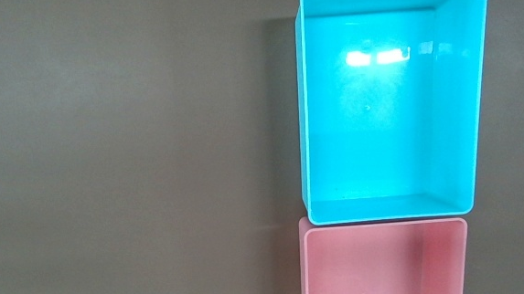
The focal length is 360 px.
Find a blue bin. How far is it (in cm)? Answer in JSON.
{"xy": [391, 47], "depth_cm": 55.8}
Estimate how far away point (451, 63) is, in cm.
52.4
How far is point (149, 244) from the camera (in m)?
0.621
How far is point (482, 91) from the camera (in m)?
0.569
